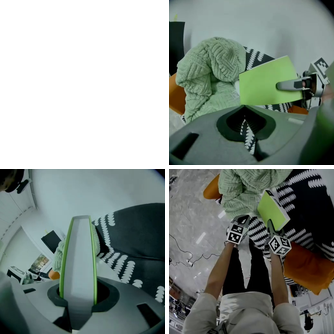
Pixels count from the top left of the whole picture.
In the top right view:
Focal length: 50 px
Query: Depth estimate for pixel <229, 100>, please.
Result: Roughly 22.4 cm.
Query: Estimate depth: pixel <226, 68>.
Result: Pixel <226, 68> sits about 21.2 cm away.
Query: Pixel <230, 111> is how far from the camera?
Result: It's 7.1 cm away.
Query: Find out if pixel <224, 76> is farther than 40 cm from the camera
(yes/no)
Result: No
